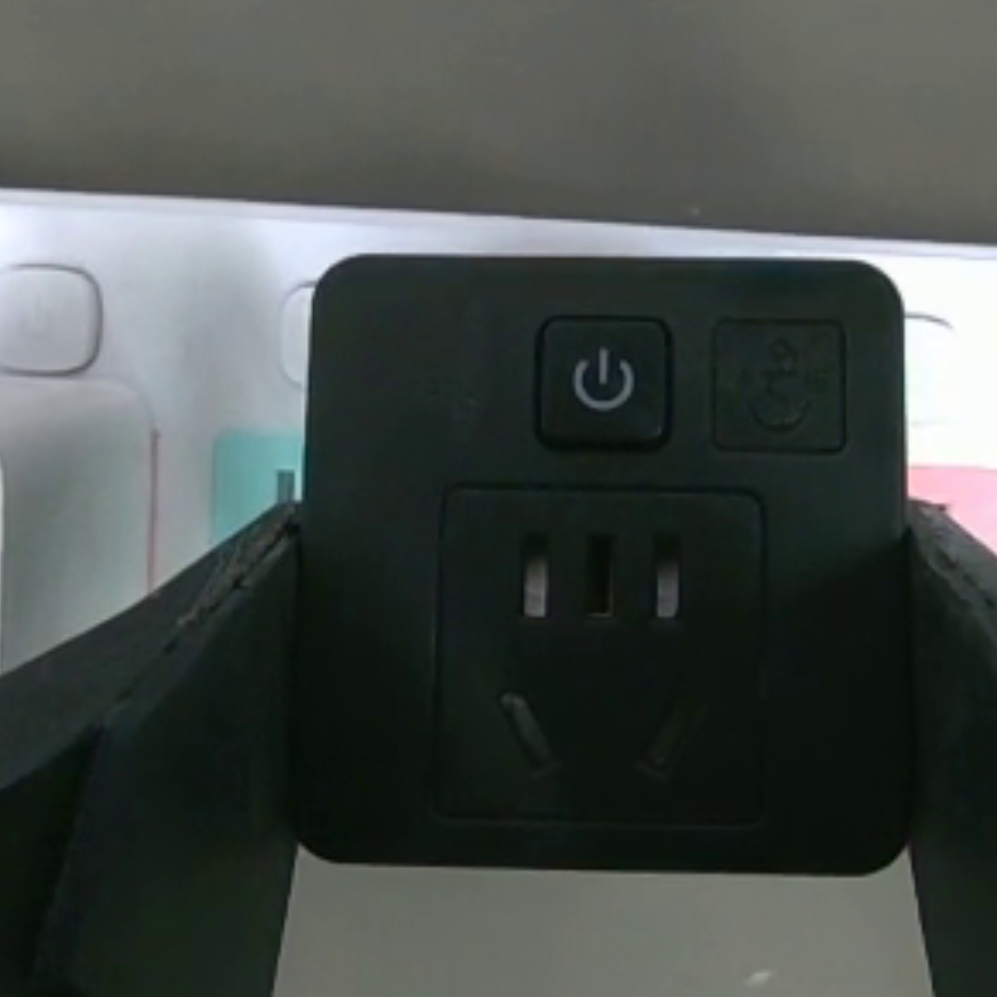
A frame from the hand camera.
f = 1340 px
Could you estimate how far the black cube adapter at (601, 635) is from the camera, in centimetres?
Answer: 12.1 cm
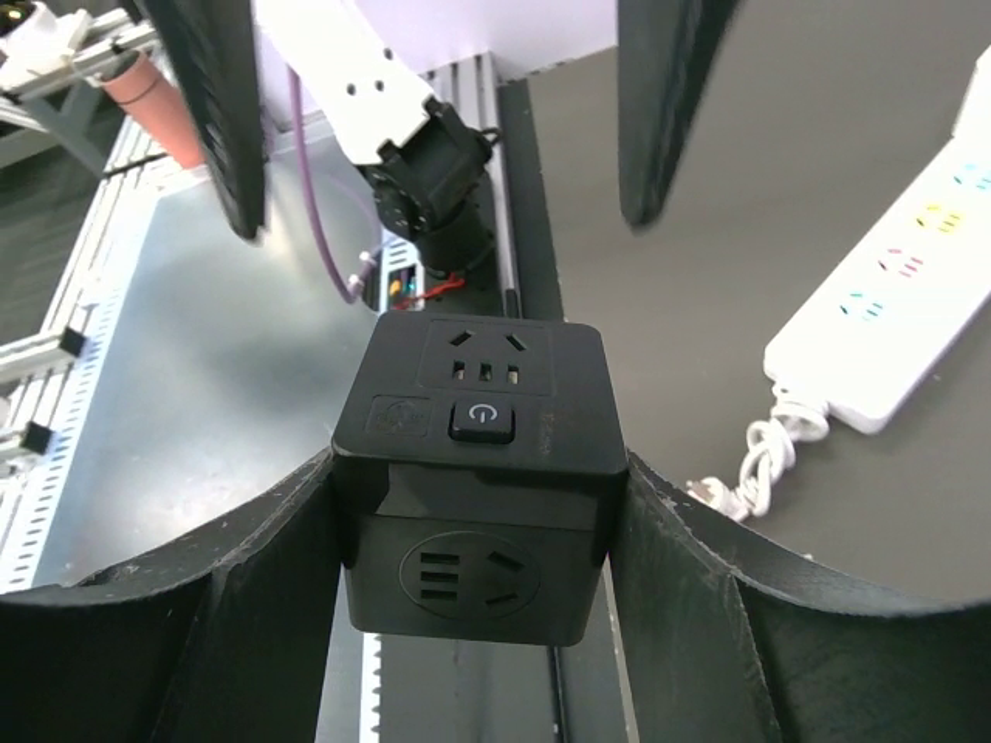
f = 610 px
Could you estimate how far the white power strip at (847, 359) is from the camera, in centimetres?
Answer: 36.8 cm
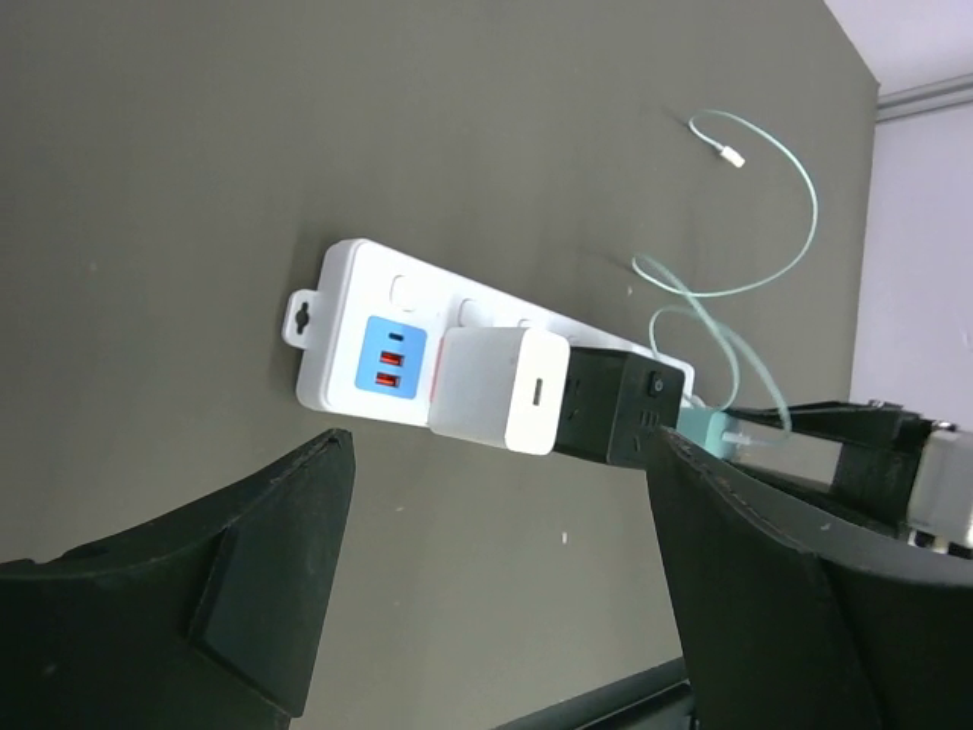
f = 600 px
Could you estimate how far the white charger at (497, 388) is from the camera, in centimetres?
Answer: 25.9 cm
